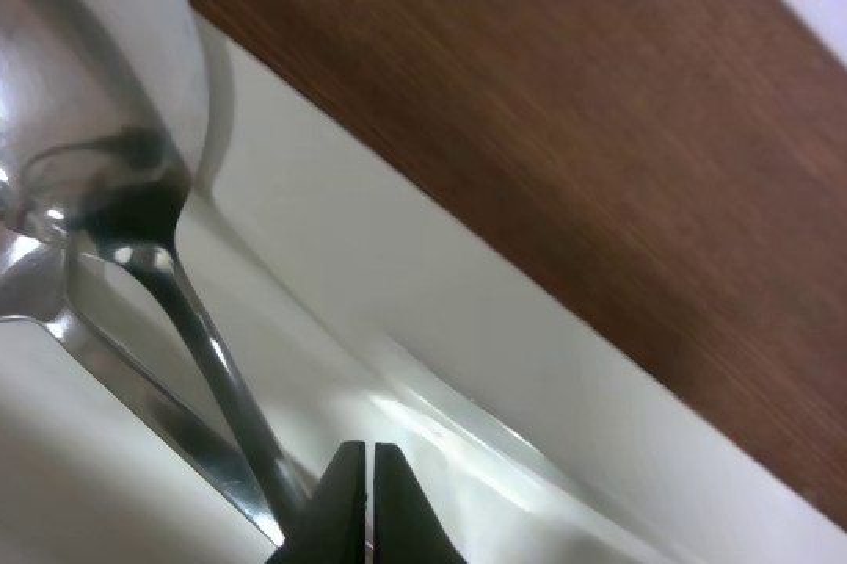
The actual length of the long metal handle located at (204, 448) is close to 6.4 cm.
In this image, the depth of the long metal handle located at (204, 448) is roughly 11.5 cm.
